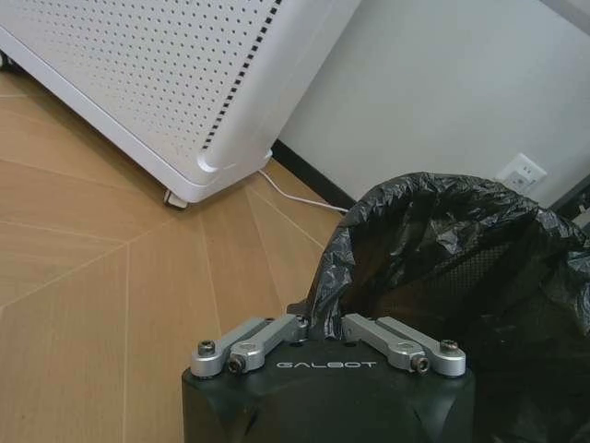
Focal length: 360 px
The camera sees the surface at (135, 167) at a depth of 0.75 m.
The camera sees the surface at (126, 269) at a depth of 0.57 m.
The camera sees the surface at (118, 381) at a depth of 0.44 m.
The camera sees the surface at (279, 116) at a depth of 0.76 m.
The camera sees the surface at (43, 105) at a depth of 0.73 m.
